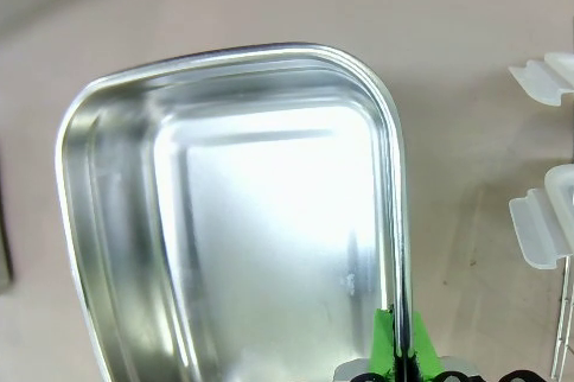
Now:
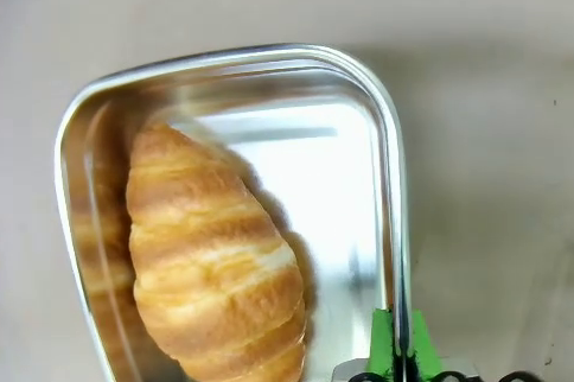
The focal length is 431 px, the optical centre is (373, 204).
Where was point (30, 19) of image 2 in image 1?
[149, 15]
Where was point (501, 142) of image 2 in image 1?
[442, 119]
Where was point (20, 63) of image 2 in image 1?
[139, 43]
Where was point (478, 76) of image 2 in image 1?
[431, 82]
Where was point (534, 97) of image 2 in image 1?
[462, 95]
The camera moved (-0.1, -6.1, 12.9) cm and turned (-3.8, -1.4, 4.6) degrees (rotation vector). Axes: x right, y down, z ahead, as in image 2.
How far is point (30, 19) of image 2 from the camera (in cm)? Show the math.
Match in image 1: (149, 15)
Lens distortion: too large to triangulate
Depth ~ 17.0 cm
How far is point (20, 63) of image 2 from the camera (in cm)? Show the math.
Match in image 1: (139, 43)
Lens distortion: too large to triangulate
Depth ~ 17.6 cm
